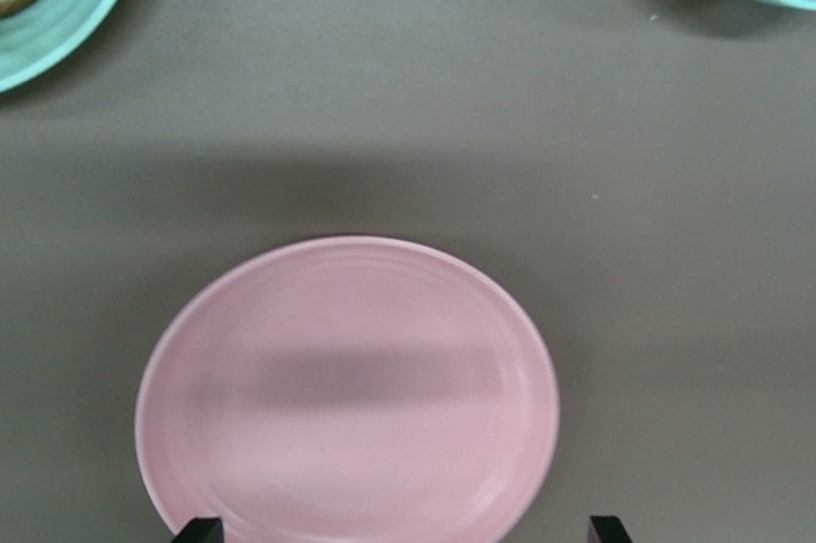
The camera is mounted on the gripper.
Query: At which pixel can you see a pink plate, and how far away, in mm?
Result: (x=348, y=416), 315 millimetres
